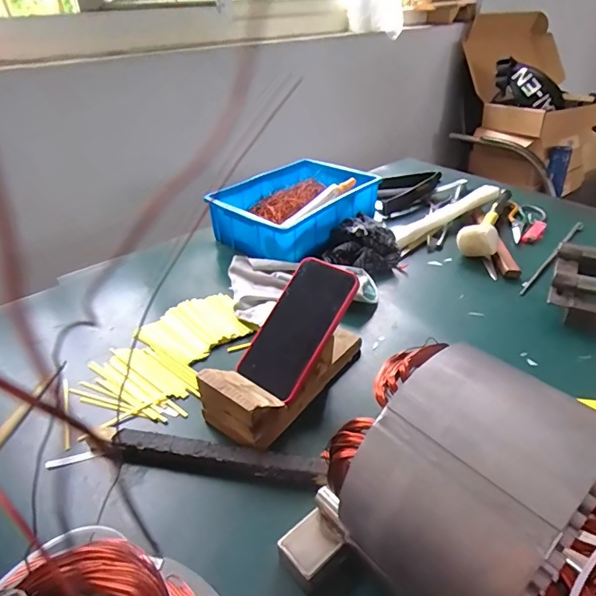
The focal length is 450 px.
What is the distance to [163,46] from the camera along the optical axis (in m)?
1.067

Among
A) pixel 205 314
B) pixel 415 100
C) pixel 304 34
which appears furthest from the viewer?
pixel 415 100

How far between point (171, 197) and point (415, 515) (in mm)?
1519

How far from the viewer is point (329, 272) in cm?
52.1

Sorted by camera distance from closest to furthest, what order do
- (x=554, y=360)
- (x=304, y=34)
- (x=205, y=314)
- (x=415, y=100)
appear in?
(x=554, y=360) → (x=205, y=314) → (x=304, y=34) → (x=415, y=100)

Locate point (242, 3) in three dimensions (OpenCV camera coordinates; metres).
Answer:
(-0.159, -0.848, 1.295)

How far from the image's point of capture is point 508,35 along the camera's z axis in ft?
5.557

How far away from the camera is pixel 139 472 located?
44.0cm

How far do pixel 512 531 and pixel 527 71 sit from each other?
1707 mm

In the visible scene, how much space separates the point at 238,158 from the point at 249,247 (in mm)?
904

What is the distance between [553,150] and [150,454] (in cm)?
161.5

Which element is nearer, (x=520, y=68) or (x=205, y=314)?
(x=205, y=314)

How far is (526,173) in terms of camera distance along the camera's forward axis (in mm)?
1557

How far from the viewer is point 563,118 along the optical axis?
152.6 cm

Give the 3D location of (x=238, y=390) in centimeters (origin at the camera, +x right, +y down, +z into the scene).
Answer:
(-5.9, 9.0, 44.1)

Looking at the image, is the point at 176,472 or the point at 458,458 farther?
the point at 176,472

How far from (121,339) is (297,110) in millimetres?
1189

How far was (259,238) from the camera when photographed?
28.90 inches

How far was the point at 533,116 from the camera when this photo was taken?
4.973ft

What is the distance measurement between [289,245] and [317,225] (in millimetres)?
71

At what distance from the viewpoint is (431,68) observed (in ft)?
5.253

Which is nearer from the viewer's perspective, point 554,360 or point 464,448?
point 464,448

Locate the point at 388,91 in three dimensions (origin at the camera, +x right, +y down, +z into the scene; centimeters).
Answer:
(32.6, -74.2, 161.4)
